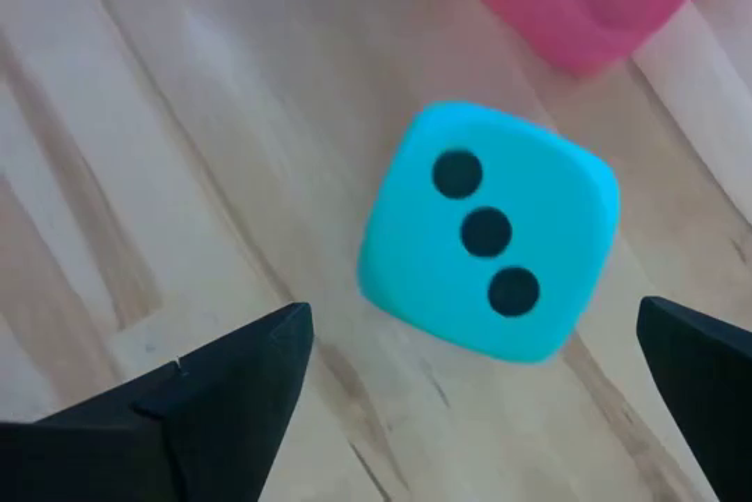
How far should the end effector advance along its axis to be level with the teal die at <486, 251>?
In the pointing direction, the distance still to close between the jaws and the teal die at <486, 251> is 5 centimetres.
